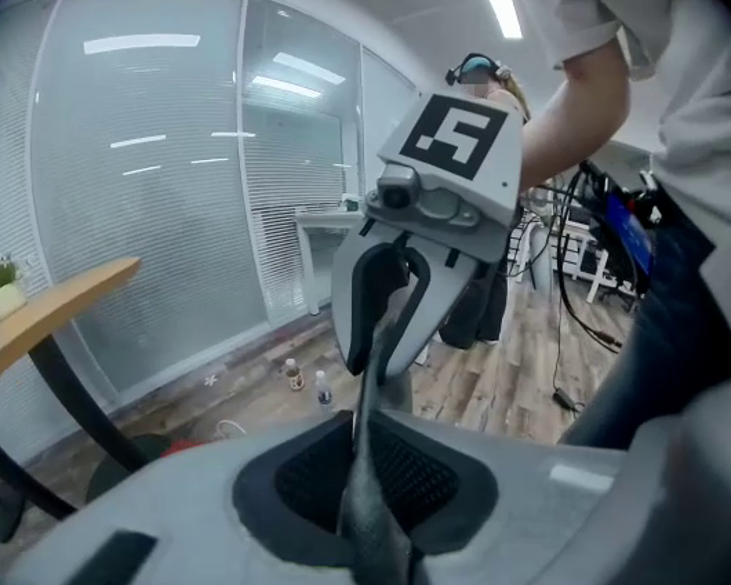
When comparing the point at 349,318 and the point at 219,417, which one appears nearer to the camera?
the point at 349,318

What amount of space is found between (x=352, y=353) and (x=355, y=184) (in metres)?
1.87

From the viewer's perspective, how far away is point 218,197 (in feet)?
3.06

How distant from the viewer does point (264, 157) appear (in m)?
1.07

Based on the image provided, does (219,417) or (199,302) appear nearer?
(219,417)

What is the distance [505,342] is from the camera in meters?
1.22

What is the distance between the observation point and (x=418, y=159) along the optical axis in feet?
0.40

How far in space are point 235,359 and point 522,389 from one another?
161.9 cm

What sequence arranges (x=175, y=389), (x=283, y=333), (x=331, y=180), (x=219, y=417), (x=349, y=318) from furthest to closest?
(x=331, y=180) > (x=283, y=333) > (x=175, y=389) > (x=219, y=417) > (x=349, y=318)

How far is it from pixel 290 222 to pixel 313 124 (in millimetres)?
741

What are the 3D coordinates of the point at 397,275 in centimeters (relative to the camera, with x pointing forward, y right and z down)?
(18.5, 2.9, -1.6)

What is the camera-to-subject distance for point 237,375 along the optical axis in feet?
3.17

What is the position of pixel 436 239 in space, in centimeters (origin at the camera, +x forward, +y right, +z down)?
(13.5, 4.7, -3.6)

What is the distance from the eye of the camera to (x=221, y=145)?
2.805 ft

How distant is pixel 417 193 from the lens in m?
0.13

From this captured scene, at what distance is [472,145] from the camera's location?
0.11 m

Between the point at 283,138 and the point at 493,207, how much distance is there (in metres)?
1.49

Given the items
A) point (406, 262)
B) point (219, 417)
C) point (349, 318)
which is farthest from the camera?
point (219, 417)

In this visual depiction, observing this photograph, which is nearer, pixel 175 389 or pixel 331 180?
pixel 175 389

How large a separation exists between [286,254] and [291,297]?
31.9cm

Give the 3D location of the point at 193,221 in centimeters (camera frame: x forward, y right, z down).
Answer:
(86.2, -87.3, -38.3)

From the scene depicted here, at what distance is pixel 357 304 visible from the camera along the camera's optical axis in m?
0.14

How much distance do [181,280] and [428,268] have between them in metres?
1.25
